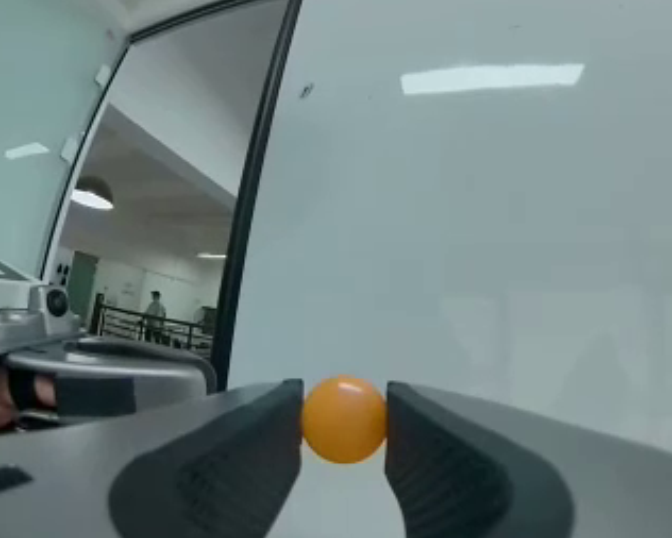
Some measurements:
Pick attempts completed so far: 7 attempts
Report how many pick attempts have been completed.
7 pick attempts have been completed.
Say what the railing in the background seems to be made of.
The railing seems to be made of dark metal.
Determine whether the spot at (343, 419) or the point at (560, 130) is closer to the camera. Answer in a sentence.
Between the spot at (343, 419) and the point at (560, 130), the one more in the foreground is the spot at (343, 419).
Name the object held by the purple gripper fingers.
The fingers are dark grey, holding an orange ball.
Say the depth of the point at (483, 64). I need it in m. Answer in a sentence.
From the viewpoint of this photo, the point at (483, 64) is 0.246 m away.
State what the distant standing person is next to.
A dark railing
